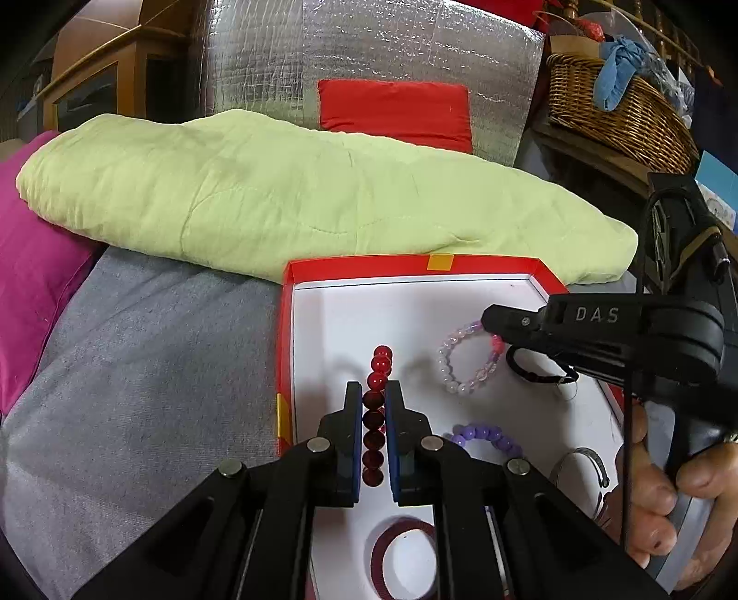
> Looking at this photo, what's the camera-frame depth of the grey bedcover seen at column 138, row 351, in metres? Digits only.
0.172
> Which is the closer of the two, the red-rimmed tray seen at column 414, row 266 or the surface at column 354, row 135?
red-rimmed tray seen at column 414, row 266
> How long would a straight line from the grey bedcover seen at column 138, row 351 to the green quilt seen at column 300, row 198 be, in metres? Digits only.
0.190
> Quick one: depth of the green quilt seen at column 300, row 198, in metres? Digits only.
0.226
